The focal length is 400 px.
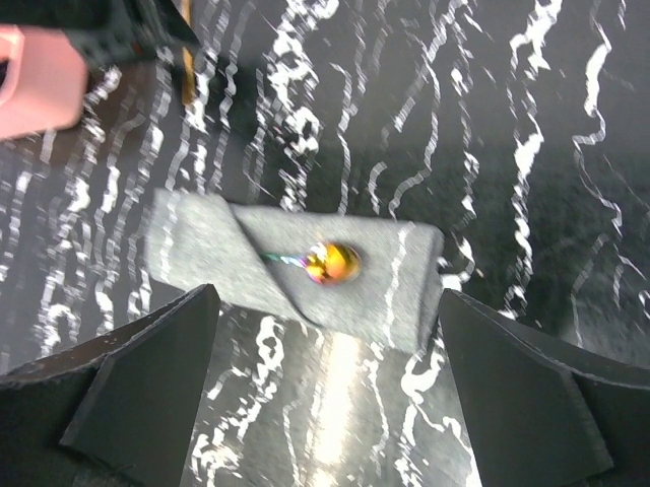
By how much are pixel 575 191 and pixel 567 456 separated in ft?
0.804

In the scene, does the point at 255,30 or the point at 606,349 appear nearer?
the point at 606,349

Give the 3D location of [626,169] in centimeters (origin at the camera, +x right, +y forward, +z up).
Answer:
(19.4, 25.7, 5.1)

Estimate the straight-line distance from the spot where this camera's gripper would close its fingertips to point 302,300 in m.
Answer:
0.169

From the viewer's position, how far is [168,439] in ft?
0.352

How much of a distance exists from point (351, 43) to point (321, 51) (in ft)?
0.099

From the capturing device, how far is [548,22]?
0.289m

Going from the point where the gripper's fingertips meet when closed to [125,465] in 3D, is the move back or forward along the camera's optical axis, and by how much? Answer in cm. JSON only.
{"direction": "back", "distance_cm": 6.4}

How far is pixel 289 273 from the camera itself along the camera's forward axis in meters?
0.326

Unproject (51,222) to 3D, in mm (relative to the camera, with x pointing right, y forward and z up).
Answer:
(-348, 493, 32)

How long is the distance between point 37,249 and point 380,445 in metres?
0.478

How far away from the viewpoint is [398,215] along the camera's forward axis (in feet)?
1.031

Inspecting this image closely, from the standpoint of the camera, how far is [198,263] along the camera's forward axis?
35.5 centimetres

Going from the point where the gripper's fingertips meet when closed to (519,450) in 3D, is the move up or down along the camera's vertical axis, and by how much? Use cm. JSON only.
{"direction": "down", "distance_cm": 2.5}

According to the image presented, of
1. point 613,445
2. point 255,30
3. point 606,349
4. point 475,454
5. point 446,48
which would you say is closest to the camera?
point 613,445

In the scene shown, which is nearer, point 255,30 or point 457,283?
point 457,283

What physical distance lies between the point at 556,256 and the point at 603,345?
0.062m

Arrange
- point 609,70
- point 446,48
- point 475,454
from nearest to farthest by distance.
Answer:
point 475,454 → point 609,70 → point 446,48

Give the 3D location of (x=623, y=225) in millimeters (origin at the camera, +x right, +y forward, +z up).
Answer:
(189, 253, 14)

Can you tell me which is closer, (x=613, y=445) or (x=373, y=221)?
(x=613, y=445)

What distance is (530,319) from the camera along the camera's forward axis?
0.877ft

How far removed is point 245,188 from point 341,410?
0.708 ft

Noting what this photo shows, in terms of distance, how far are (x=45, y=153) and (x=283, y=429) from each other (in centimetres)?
47.5

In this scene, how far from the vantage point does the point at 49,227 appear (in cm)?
49.4

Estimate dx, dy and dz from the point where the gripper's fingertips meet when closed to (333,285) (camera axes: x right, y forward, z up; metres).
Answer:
(0.005, 0.157, -0.010)

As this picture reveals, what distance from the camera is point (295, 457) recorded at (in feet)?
1.053

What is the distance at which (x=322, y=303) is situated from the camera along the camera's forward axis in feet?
1.005
